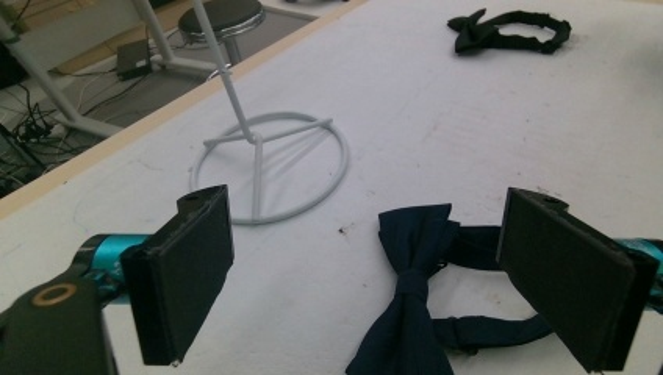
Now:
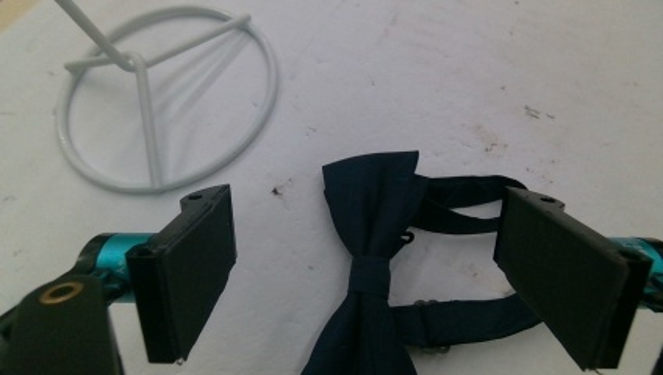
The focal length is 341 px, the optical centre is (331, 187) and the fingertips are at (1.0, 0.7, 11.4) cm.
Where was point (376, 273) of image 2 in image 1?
[417, 281]
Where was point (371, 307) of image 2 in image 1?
[412, 306]
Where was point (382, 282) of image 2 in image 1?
[422, 289]
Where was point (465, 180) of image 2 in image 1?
[488, 229]
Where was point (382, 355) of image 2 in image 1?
[420, 341]
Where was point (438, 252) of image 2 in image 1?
[468, 282]
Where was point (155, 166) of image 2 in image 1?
[257, 206]
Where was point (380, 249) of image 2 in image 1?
[421, 265]
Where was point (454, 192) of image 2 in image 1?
[479, 238]
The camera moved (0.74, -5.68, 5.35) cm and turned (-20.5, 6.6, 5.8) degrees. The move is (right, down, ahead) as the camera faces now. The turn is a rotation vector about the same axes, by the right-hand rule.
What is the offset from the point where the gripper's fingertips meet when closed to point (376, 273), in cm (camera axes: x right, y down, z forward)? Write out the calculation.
Same point in image 1: (417, 281)
Lens distortion: small
Corrected for the turn = (417, 281) rotated by (20.5, -6.6, -5.8) degrees = (377, 149)
Disparity in y = 149 - 273 = -124 px
Pixels from centre = 149 - 187 = -38 px
Depth = (focal length * move down - pixels from centre * move ahead) / disparity = (341 * (-5.68) - (-38) * 5.35) / (-124) = (-1936.88 - (-203.3)) / (-124) = -1733.58 / (-124) = 14.0 cm
Right of the camera = (x - centre x) * depth / focal length = (376 - 331) * 14.0 / 341 = 1.8 cm
Down from the camera = (y - centre y) * depth / focal length = (273 - 187) * 14.0 / 341 = 3.5 cm
From the fingertips = (right, down, depth) - fingertips = (1.8, 3.5, 14.0) - (1.0, 0.7, 11.4) = (0.8, 2.8, 2.6) cm
Would the fingertips close on that exact spot? no
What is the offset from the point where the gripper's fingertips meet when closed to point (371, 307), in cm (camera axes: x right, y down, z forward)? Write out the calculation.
Same point in image 1: (412, 306)
Lens distortion: small
Corrected for the turn = (412, 306) rotated by (20.5, -6.6, -5.8) degrees = (373, 172)
Disparity in y = 172 - 307 = -135 px
Pixels from centre = 172 - 187 = -15 px
Depth = (focal length * move down - pixels from centre * move ahead) / disparity = (341 * (-5.68) - (-15) * 5.35) / (-135) = (-1936.88 - (-80.25)) / (-135) = -1856.63 / (-135) = 13.8 cm
Right of the camera = (x - centre x) * depth / focal length = (371 - 331) * 13.8 / 341 = 1.6 cm
Down from the camera = (y - centre y) * depth / focal length = (307 - 187) * 13.8 / 341 = 4.9 cm
From the fingertips = (right, down, depth) - fingertips = (1.6, 4.9, 13.8) - (1.0, 0.7, 11.4) = (0.6, 4.2, 2.4) cm
Would the fingertips close on that exact spot? no
